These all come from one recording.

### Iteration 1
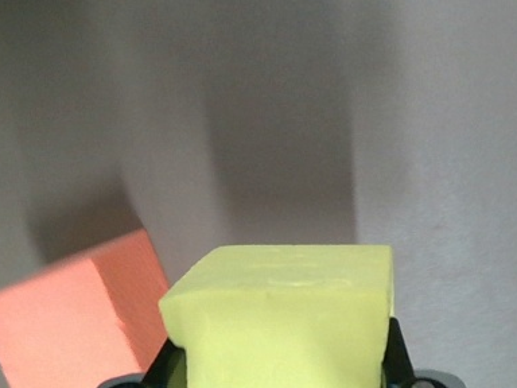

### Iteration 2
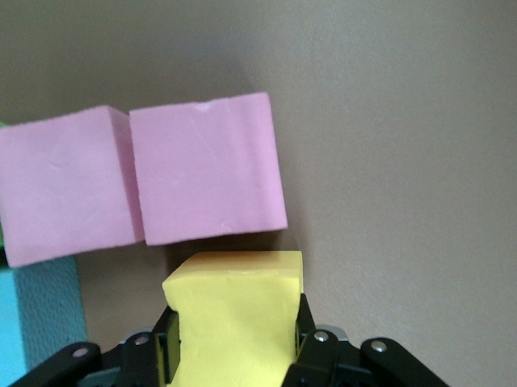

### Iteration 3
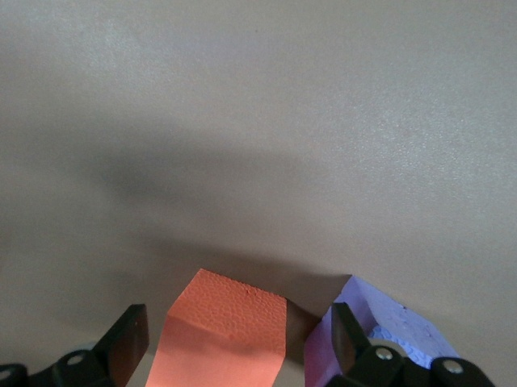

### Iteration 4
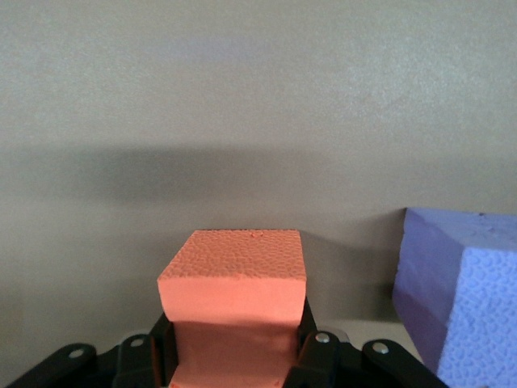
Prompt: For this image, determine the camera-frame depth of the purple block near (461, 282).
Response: 0.112 meters.

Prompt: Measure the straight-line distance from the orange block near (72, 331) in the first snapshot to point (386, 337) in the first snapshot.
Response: 0.159 meters.

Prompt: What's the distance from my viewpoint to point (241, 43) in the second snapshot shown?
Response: 0.195 meters.

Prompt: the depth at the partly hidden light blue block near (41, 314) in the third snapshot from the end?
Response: 0.155 meters.

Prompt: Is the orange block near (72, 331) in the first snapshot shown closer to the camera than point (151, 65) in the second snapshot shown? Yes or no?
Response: No.

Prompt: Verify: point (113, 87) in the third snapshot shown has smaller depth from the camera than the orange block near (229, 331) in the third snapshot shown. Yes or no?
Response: No.

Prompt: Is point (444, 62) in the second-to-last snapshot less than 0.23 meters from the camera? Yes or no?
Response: Yes.

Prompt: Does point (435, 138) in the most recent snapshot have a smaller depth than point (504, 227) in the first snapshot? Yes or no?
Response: Yes.

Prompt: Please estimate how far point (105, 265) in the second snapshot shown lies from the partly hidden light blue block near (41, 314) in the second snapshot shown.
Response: 0.045 meters.

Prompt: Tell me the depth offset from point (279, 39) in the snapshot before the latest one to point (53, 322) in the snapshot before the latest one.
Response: 0.041 meters.

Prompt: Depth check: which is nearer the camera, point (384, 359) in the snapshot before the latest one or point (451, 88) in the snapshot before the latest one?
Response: Point (384, 359) in the snapshot before the latest one.

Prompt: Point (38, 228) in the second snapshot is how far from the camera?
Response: 0.135 meters.

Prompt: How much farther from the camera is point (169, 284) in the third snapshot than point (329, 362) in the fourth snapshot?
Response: 0.107 meters.

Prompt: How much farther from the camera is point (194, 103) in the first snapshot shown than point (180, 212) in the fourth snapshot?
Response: 0.102 meters.

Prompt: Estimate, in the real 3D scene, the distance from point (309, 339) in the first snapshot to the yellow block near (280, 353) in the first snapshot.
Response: 0.008 meters.

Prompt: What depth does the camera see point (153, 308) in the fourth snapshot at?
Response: 0.194 meters.

